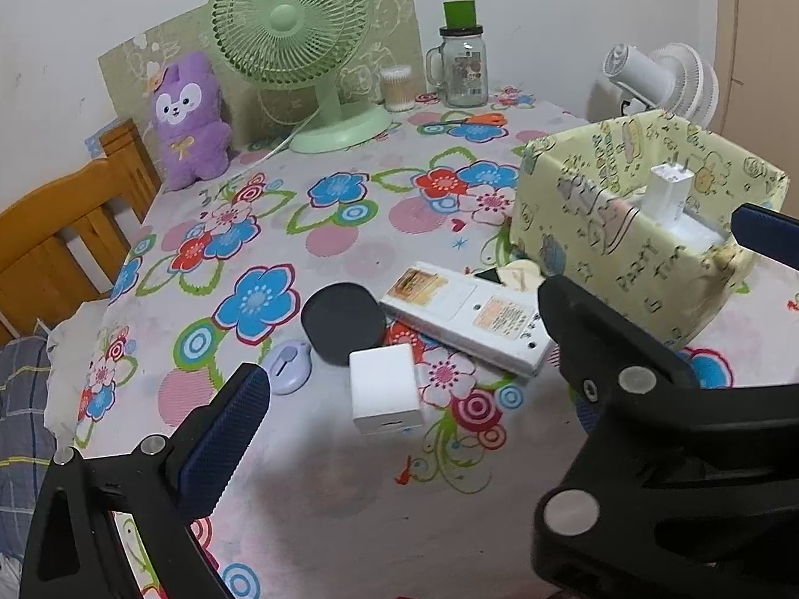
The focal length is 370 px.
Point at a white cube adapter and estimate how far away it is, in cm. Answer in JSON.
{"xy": [383, 395], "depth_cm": 19.6}
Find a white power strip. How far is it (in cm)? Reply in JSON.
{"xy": [470, 315], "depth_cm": 21.9}
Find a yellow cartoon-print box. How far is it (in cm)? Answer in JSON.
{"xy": [596, 226], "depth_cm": 19.8}
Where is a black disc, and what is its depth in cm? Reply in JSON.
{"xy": [344, 321], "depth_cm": 24.9}
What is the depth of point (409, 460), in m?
0.187
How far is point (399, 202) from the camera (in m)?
0.383
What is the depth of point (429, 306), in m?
0.235
